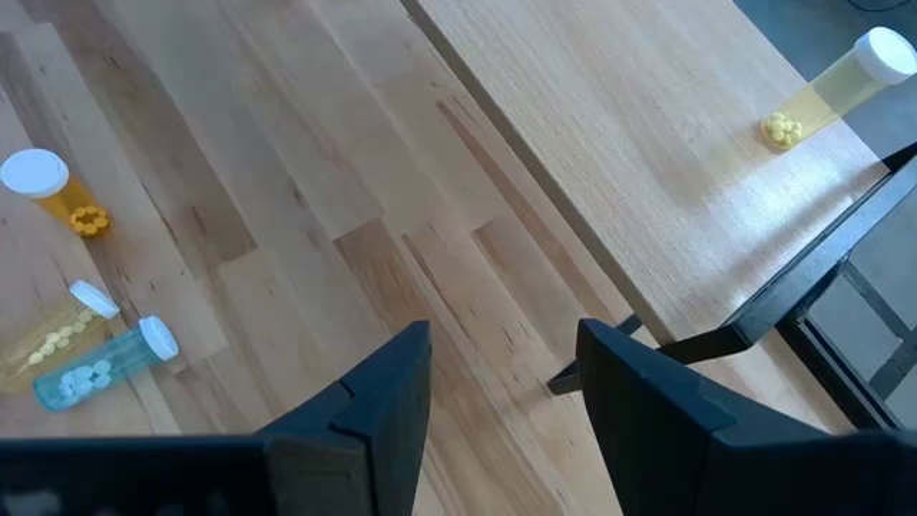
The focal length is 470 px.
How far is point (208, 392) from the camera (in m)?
0.277
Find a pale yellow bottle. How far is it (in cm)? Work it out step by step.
Location: (65, 331)
Opposite edges: (35, 320), (67, 358)
Size in the image = √((67 − 35)² + (358 − 320)²) = 50 px
Real size ≈ 3.0 cm
Distance = focal length × real size / size in the image = 470 × 3.0 / 50 = 28.2 cm
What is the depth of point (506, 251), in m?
0.361
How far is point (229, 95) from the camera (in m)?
0.350
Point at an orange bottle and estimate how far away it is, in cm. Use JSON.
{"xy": [36, 177], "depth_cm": 23.8}
